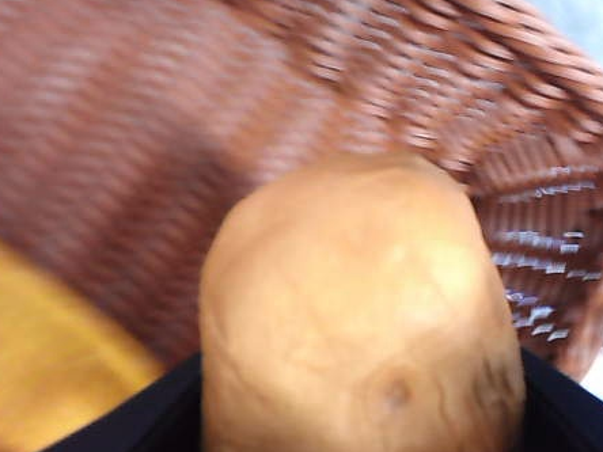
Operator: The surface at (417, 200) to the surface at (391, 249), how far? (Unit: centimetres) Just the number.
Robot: 1.1
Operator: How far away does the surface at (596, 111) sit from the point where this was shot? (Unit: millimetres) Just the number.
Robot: 221
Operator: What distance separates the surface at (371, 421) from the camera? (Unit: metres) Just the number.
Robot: 0.086
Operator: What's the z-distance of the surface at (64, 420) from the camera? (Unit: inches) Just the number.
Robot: 8.5
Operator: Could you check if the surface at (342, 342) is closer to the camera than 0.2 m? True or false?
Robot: True
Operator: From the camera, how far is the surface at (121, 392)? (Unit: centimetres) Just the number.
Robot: 21.7
